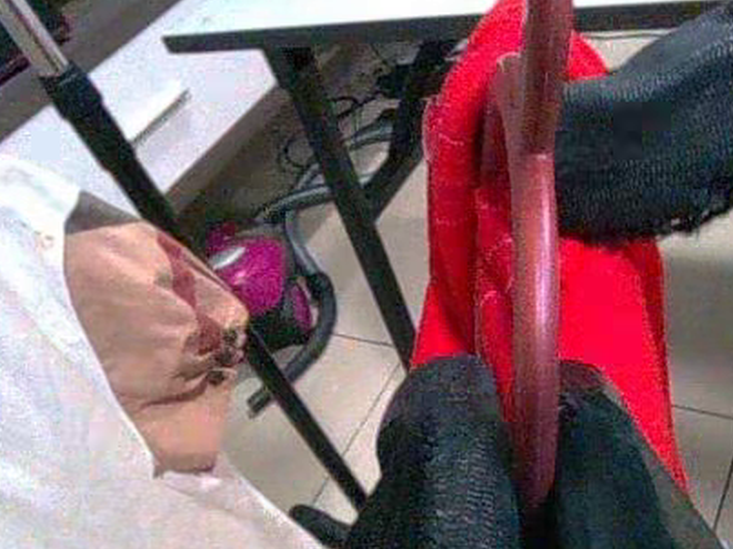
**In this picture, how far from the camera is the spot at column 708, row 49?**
Approximately 106 millimeters.

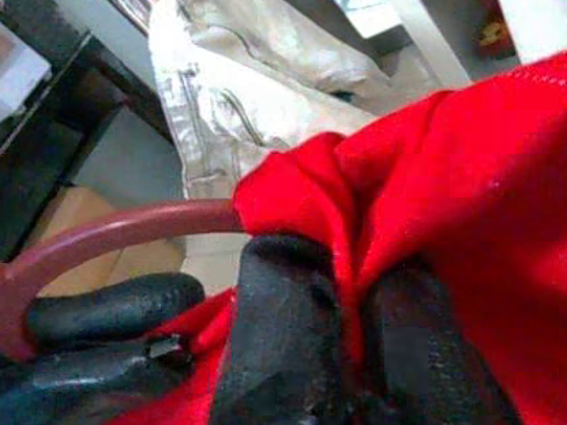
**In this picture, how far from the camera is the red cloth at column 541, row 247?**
Approximately 85 millimeters.

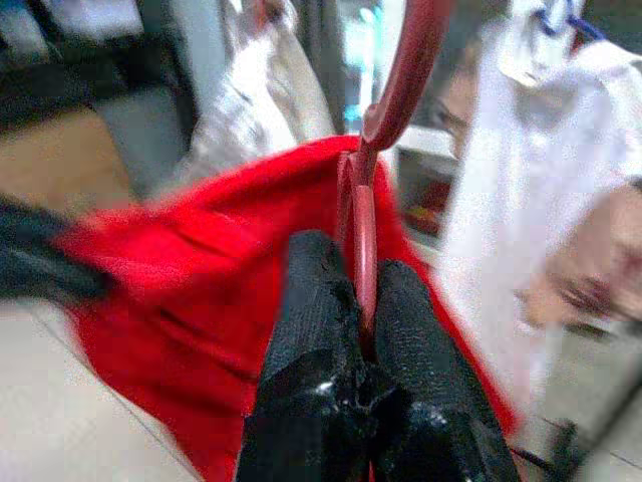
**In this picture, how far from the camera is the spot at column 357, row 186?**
Approximately 91 millimeters.

